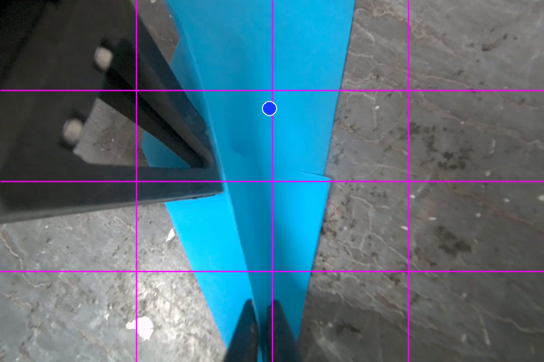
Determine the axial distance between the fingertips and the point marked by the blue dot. 62 millimetres.
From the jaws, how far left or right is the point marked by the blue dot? Right by 4 millimetres.
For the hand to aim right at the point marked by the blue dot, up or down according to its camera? Up.
